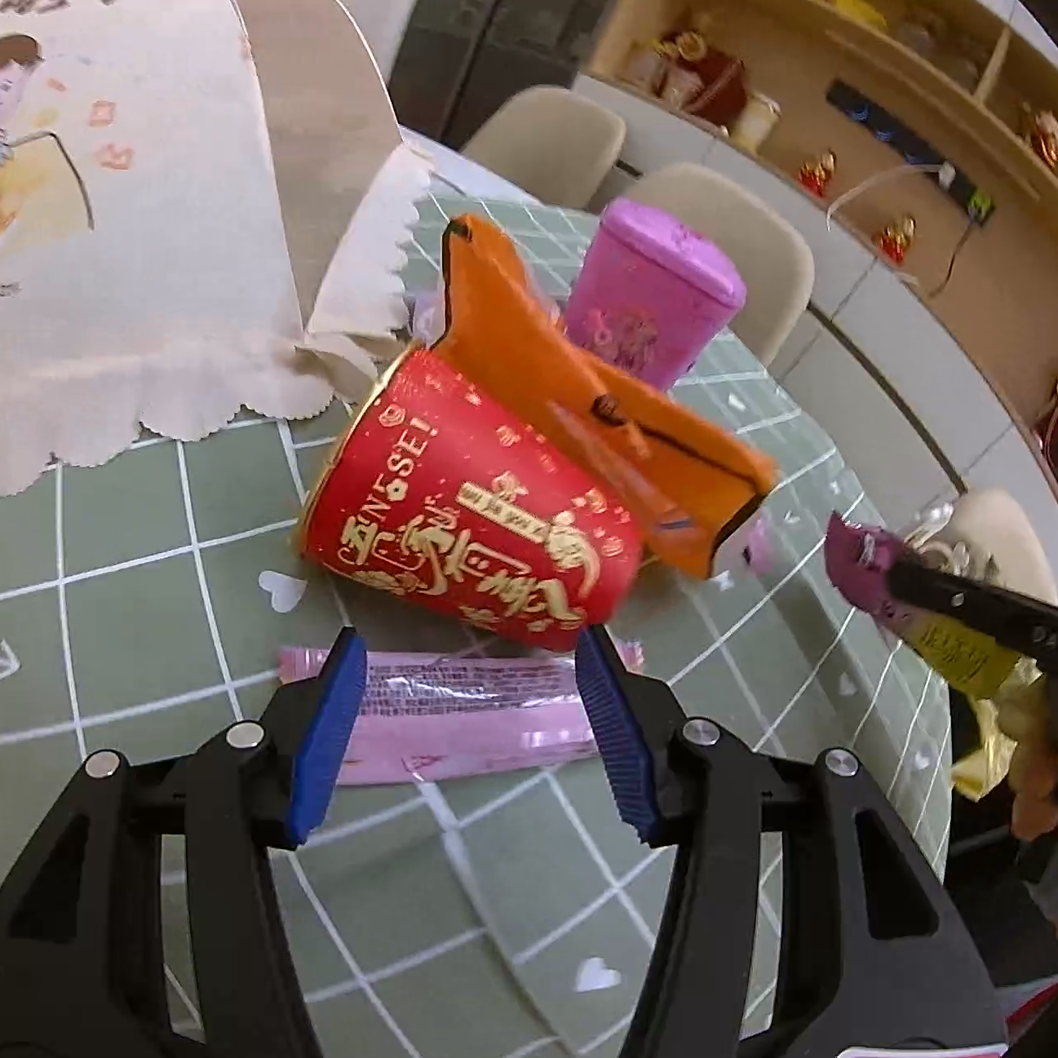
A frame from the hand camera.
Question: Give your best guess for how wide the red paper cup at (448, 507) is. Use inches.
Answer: Just about 2.2 in.

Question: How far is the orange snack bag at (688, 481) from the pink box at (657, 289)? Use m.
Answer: Roughly 0.110 m in a straight line.

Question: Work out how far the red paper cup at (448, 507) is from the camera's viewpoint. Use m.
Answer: Roughly 0.116 m from the viewpoint.

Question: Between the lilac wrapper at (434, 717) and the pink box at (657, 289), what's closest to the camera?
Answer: The lilac wrapper.

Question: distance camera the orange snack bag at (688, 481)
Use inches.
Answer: Somewhere near 5.8 in.

